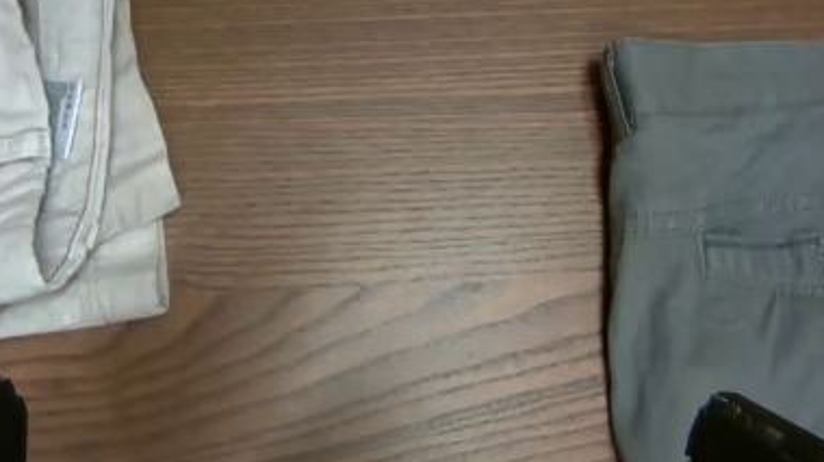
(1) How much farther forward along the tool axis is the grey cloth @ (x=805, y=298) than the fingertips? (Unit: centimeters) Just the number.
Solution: 20.5
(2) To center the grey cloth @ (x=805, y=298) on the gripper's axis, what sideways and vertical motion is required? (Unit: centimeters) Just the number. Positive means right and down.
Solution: +21.4, +13.2
